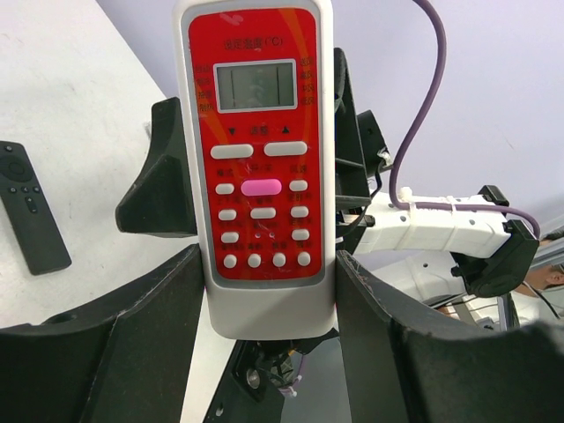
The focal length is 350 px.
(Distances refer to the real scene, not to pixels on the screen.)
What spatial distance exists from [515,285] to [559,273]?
0.425 meters

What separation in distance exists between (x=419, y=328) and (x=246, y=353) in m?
0.509

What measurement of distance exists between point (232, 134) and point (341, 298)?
0.228ft

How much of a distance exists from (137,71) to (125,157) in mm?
246

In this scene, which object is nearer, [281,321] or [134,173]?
[281,321]

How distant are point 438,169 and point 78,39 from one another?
733mm

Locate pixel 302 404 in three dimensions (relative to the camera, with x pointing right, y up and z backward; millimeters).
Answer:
(41, -340, -621)

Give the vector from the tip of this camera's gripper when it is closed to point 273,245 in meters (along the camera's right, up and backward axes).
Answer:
(0.003, 0.006, 0.020)

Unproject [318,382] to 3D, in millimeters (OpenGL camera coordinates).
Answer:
(78, -340, -703)

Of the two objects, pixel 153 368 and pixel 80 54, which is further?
pixel 80 54

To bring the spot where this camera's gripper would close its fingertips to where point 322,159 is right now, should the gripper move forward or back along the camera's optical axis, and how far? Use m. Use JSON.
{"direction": "back", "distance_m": 0.029}

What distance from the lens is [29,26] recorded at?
49.3 cm

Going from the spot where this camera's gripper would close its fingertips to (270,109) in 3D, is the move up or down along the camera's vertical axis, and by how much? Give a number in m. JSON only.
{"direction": "up", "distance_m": 0.052}

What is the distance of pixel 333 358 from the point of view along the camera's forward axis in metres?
0.815

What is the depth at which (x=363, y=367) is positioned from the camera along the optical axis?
0.092 metres

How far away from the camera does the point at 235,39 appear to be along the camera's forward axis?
0.109m

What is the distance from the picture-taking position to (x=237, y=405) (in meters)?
0.483

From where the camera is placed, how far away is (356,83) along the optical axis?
681mm

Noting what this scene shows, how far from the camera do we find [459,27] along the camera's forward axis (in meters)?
0.615

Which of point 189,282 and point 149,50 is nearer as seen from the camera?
point 189,282

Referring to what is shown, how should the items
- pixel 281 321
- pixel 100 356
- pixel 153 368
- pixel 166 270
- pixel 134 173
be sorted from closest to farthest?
1. pixel 100 356
2. pixel 153 368
3. pixel 166 270
4. pixel 281 321
5. pixel 134 173

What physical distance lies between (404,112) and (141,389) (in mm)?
716

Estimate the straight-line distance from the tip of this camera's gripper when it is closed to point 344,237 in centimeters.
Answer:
21.5

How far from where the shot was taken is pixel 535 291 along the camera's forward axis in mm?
733

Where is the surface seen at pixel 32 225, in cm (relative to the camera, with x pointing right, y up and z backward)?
(-25.3, -1.0, -35.0)

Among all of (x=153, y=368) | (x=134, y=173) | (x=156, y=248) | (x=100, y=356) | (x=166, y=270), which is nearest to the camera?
(x=100, y=356)

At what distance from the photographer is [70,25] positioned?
0.575 m
